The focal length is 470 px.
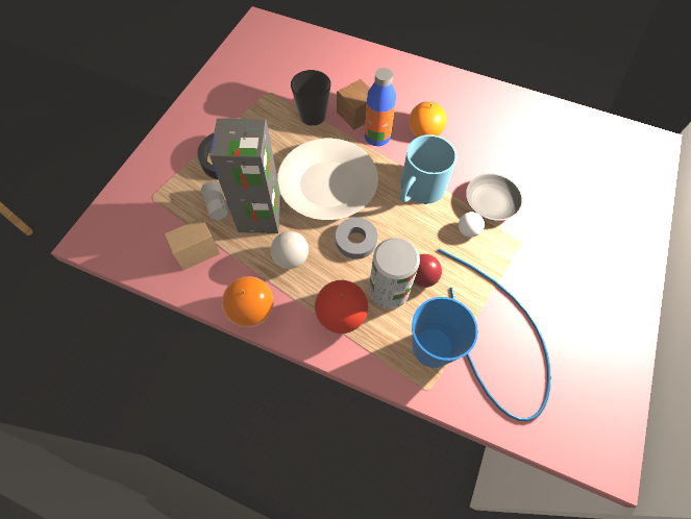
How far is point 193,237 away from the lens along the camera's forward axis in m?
0.744

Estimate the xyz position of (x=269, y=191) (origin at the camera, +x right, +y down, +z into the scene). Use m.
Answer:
(-0.115, -0.103, 0.711)

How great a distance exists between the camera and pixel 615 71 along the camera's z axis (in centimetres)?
229.6

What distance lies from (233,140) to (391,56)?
53.3 centimetres

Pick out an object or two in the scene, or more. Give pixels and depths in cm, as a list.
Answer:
- battery (215,200): 80.9 cm
- mug (430,161): 86.5 cm
- ball (289,249): 73.9 cm

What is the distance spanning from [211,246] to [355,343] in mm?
281

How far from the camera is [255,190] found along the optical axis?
70.4 centimetres

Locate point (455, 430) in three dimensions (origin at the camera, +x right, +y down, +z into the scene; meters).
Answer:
(0.160, 0.249, 0.688)

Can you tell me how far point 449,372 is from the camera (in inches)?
28.12

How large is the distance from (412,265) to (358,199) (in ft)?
0.742

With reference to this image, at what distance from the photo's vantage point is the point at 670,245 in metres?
0.812

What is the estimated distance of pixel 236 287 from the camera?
69.8cm

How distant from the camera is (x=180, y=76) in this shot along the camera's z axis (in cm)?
224.1

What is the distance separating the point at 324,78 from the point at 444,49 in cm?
171.3

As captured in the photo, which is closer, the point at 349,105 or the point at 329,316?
the point at 329,316

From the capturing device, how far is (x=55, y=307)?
1.707 meters
